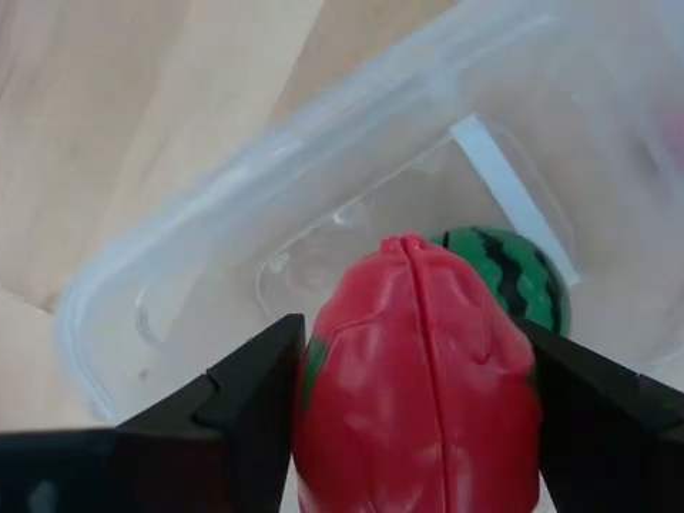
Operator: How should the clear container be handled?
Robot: Hold it by its rim and keep it level so its contents don't tip out.
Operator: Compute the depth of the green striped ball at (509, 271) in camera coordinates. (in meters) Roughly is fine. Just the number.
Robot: 0.14
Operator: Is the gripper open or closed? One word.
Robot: Closed
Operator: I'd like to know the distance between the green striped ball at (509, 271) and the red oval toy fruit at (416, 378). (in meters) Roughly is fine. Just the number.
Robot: 0.08
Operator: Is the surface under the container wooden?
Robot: Yes, it looks like wood.
